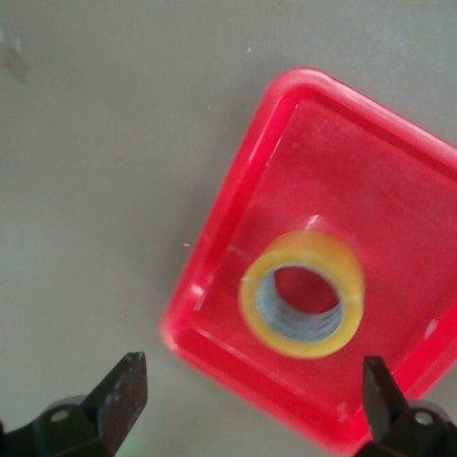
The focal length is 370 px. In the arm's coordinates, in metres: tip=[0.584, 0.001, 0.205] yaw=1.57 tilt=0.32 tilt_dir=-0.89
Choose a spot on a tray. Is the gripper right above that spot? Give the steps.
Tray: pixel (432, 219)
Spot straight below the gripper: (321, 227)
Offset right in the image ≈ 0.099 m
Offset up in the image ≈ 0.015 m
Image right, in the arm's axes = (cos(yaw), sin(yaw)) = (cos(1.57), sin(1.57)) = (0.001, 1.000)
Image up, in the arm's axes = (-sin(yaw), cos(yaw)) = (-1.000, 0.001)
Move = offset right · image right + offset up · image up = 0.099 · (0.001, 1.000) + 0.015 · (-1.000, 0.001) = (-0.015, 0.099) m
Goal = tip + move = (0.584, 0.001) + (-0.015, 0.099) = (0.569, 0.100) m
Distance to move = √((-0.015)² + 0.099²) = 0.100 m
Lined up (within 0.02 m)? 0.100 ≥ 0.02, so no
